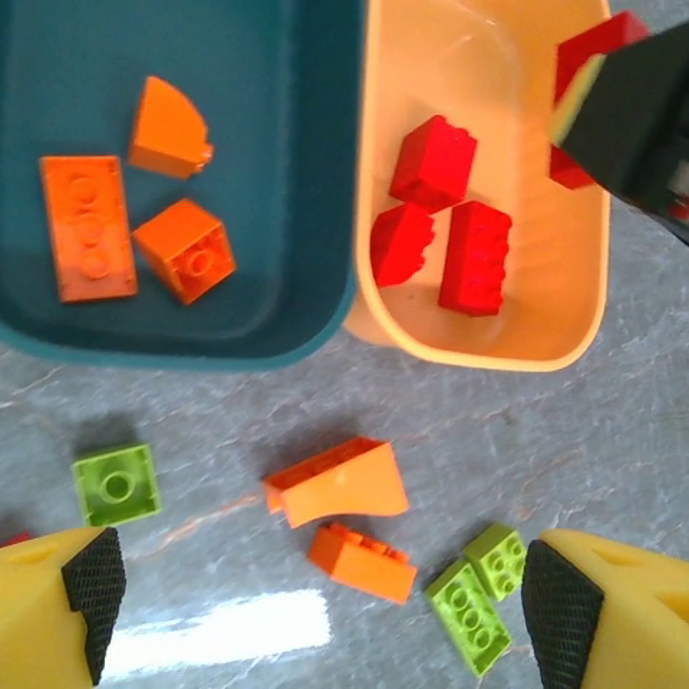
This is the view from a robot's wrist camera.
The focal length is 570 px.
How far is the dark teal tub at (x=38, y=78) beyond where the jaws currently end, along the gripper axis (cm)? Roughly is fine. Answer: Approx. 21 cm
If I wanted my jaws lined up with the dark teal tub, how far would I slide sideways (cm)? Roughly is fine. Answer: Left by 13 cm
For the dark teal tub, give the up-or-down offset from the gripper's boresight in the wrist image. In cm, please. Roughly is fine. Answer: Up by 7 cm
